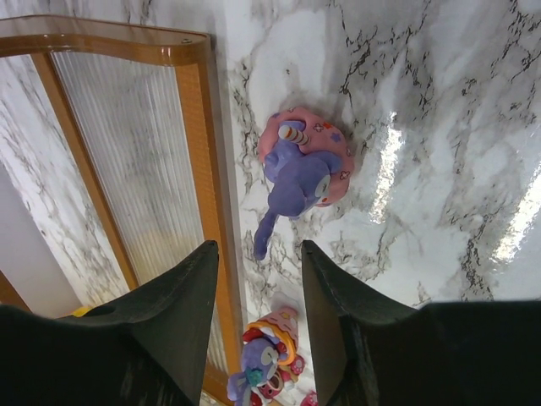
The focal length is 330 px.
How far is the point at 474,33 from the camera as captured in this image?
0.461 ft

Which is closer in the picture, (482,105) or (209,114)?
(482,105)

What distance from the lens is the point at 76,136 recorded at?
0.316 meters

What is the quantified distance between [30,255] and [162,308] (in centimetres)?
73.1

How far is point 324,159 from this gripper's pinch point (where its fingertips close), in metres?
0.063

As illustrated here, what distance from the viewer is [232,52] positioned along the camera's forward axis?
0.674 ft

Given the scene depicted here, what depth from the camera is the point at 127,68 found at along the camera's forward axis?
0.258m

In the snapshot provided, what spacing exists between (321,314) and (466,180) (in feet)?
0.428

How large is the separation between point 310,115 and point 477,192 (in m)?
0.099

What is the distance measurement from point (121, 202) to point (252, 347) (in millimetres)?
221

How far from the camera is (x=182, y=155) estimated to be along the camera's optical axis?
283 millimetres

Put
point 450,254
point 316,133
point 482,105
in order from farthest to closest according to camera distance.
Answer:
point 450,254 > point 316,133 > point 482,105

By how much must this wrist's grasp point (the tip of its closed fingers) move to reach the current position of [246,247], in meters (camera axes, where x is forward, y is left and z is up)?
(0.161, 0.018, -0.020)

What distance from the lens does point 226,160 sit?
26.0cm

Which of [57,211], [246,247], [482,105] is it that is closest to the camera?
[482,105]

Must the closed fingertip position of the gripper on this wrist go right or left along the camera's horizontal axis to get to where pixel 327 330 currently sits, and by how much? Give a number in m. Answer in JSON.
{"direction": "right", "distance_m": 0.020}

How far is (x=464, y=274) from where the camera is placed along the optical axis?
0.207 meters

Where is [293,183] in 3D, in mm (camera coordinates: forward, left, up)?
(142, -9, 9)

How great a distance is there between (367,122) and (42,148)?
0.424 metres

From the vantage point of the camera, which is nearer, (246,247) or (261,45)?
(261,45)

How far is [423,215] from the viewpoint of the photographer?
0.654 feet

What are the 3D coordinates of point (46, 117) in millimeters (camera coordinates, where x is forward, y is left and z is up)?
(373, 257, 99)

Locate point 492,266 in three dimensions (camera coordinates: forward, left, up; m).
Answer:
(0.194, -0.130, -0.037)

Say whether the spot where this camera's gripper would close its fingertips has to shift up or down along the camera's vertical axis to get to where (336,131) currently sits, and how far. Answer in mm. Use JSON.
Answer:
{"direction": "up", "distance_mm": 60}

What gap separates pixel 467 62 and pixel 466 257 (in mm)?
114

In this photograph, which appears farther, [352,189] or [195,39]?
[352,189]

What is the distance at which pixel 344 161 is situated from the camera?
0.611 ft
